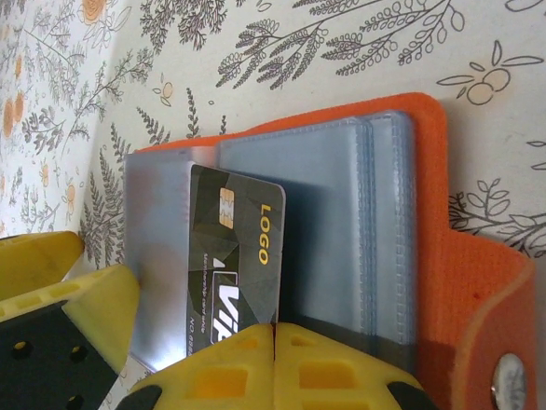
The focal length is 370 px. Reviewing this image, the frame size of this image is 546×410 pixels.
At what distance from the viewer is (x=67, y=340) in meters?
0.12

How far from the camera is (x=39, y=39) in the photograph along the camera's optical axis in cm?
29.4

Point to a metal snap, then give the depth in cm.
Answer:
[508,386], 7.0 cm

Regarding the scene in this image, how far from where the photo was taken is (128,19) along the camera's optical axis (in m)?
0.19

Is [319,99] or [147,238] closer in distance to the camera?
[319,99]

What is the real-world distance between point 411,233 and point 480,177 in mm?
21

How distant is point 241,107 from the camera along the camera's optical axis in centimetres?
13.1

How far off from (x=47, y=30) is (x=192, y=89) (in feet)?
0.70

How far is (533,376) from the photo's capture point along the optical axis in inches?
2.76

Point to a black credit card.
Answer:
(234, 252)

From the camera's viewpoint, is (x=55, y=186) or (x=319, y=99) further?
(x=55, y=186)

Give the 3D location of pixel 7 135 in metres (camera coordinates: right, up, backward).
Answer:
(-0.268, 0.070, -0.362)

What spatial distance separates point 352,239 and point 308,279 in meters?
0.02

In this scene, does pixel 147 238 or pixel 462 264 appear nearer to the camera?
pixel 462 264

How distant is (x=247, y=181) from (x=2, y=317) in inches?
3.68

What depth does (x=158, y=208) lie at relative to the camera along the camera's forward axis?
13.9 cm

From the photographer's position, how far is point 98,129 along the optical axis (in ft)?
0.70

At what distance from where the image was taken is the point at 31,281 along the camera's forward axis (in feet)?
0.69

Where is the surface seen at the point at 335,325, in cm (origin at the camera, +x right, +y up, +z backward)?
(1.5, -2.9, -8.7)
